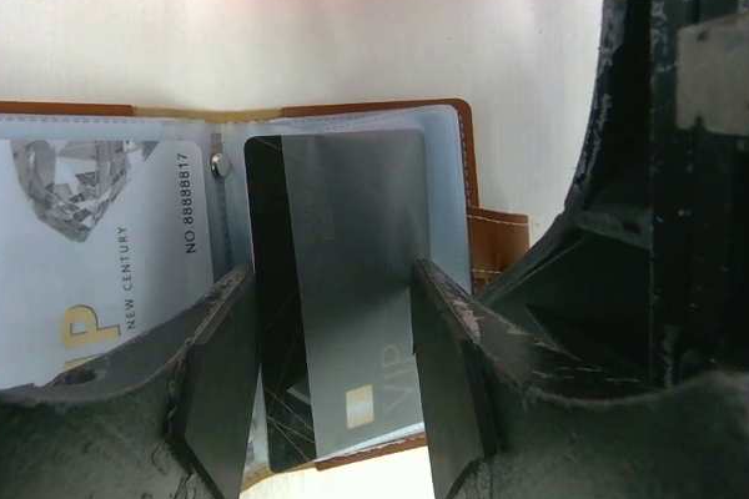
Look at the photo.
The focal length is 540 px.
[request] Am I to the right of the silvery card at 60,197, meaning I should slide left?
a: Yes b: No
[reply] a
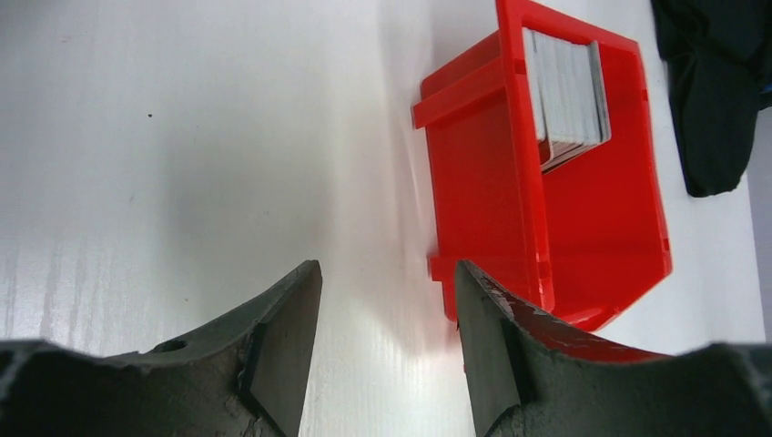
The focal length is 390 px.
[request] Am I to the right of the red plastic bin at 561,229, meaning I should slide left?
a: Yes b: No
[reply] b
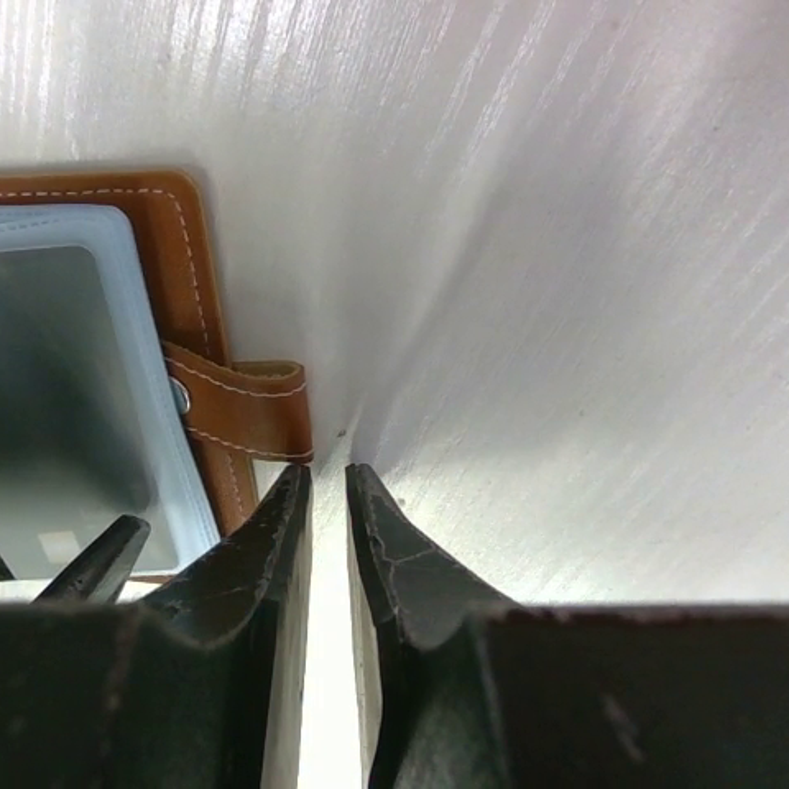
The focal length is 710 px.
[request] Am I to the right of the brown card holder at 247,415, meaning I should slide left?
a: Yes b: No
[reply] a
